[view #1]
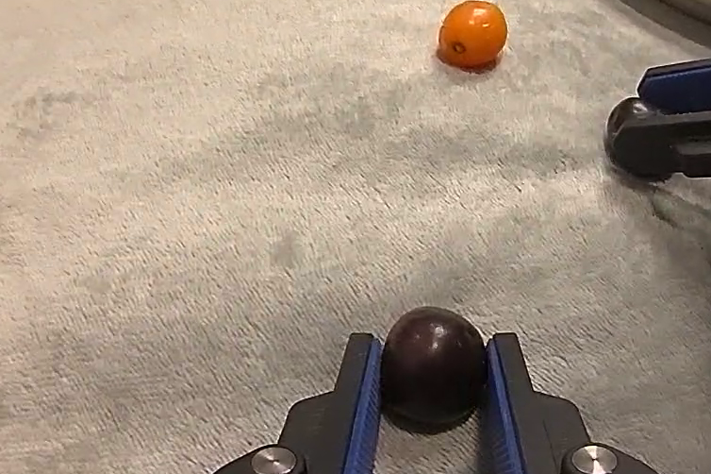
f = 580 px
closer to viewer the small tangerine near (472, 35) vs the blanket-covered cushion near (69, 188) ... The blanket-covered cushion
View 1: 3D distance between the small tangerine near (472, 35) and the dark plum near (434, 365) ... 13 centimeters
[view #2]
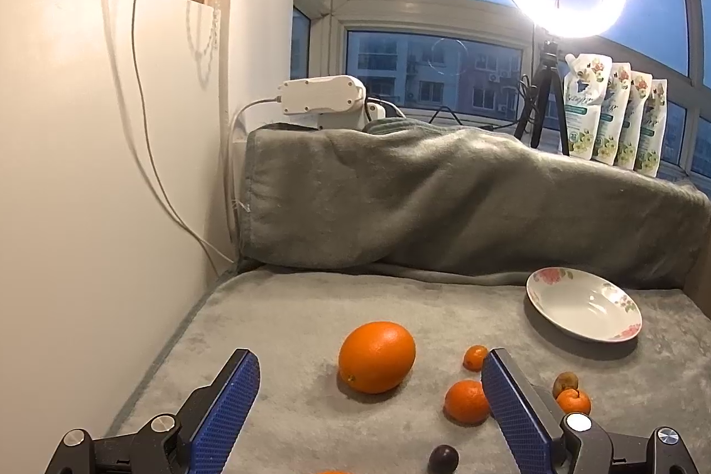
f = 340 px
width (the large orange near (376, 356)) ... 7 centimeters
